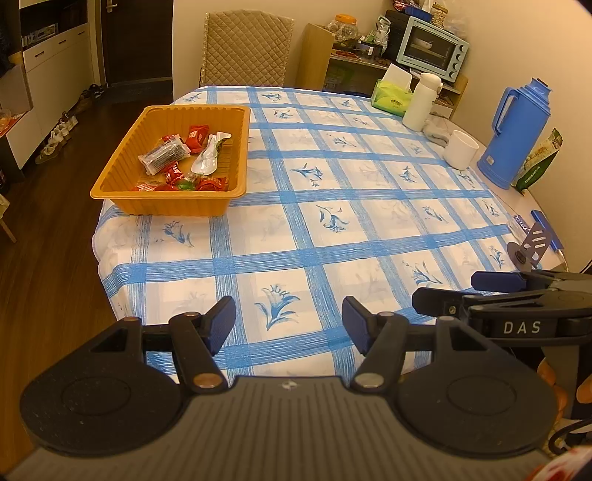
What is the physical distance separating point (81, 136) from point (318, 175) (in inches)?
89.37

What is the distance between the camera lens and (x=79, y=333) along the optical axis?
2.809 ft

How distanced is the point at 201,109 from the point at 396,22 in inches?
52.00

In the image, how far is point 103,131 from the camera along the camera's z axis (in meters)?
1.780

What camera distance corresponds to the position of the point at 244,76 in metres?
1.217

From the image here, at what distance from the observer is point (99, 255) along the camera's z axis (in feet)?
1.114

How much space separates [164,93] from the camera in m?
2.310

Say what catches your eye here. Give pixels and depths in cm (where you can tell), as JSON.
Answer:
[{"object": "white mug", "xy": [460, 147], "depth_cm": 58.7}, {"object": "quilted chair", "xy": [246, 47], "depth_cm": 111.4}, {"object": "orange ribbed basket", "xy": [236, 147]}, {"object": "white flask", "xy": [421, 101], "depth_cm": 66.7}, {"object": "tissue box", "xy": [390, 96], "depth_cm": 75.1}, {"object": "blue thermos jug", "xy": [518, 137]}]

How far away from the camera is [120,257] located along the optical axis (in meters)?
0.319

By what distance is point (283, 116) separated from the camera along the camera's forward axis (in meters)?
0.630

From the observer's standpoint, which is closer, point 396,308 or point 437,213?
point 396,308

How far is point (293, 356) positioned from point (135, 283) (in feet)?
0.686

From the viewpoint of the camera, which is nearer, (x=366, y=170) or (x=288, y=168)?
(x=288, y=168)

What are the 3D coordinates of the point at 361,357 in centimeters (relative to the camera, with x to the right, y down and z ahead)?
(8.3, 14.2, 28.7)

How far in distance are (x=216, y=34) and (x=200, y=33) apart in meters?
0.228

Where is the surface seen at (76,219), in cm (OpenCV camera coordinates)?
(-119.7, -8.2, 120.9)

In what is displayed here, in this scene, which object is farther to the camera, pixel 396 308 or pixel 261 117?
pixel 261 117

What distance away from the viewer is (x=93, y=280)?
1024 mm
